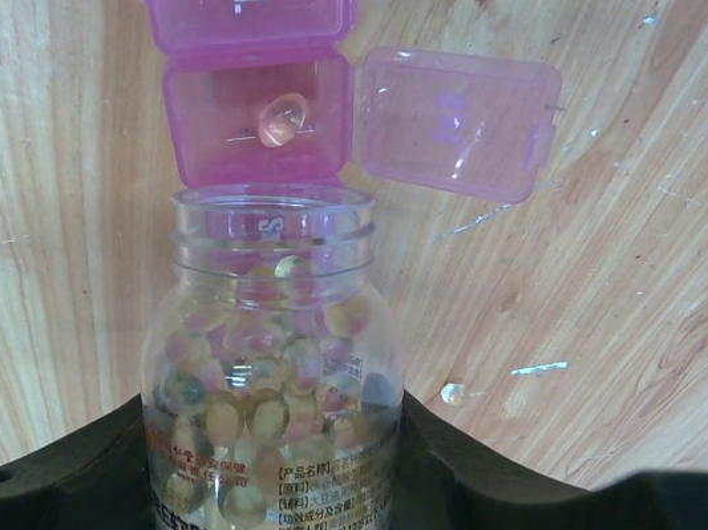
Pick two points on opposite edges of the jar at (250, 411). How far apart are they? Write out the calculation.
Real size ≈ 4.8 cm
Edges: (144, 411), (399, 411)
Apparent size = 399 - 144 = 255 px
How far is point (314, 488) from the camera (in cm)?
8.6
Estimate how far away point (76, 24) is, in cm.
11.0
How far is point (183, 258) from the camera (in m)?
0.09
